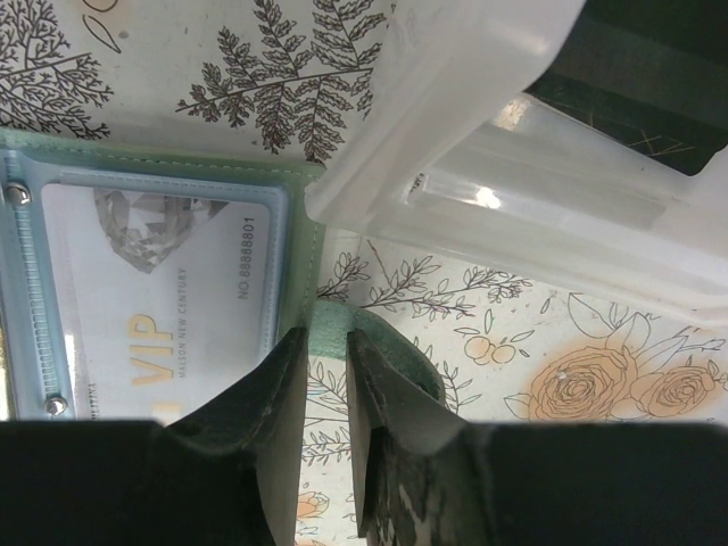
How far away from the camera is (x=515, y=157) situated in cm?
13.4

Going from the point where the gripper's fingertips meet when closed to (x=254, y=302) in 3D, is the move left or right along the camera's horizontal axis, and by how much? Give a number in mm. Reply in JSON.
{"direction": "left", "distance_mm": 19}

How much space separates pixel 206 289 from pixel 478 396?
105 millimetres

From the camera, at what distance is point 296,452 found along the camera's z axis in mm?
121

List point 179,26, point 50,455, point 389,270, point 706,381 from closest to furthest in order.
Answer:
point 50,455 < point 179,26 < point 389,270 < point 706,381

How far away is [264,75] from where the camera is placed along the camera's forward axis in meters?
0.115

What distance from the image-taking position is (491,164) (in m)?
0.133

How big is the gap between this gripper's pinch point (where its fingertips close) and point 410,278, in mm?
31

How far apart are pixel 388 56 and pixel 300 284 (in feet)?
0.209

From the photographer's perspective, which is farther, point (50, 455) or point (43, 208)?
point (43, 208)

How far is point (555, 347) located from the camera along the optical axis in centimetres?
17.3

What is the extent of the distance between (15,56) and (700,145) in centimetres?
17.1

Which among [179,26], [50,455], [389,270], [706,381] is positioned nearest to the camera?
[50,455]

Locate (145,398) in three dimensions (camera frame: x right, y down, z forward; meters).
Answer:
(-0.067, 0.038, 0.145)

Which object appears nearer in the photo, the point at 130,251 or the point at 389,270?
the point at 130,251

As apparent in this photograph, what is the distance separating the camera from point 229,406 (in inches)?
3.31

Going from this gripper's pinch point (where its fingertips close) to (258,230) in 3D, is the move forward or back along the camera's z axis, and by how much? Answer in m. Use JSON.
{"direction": "back", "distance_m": 0.024}

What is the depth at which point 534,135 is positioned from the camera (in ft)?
0.431

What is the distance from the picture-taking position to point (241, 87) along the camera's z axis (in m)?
0.116

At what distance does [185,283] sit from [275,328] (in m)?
0.029

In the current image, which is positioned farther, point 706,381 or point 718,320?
point 706,381

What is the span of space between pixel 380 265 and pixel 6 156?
0.327ft

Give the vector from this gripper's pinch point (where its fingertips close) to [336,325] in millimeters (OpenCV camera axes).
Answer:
(3, -4, 3)

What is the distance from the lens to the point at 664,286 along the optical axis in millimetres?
117

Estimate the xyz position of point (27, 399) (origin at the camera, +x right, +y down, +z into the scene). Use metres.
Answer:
(-0.100, 0.038, 0.137)

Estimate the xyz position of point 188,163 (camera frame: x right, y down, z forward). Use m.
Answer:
(-0.044, -0.028, 0.121)
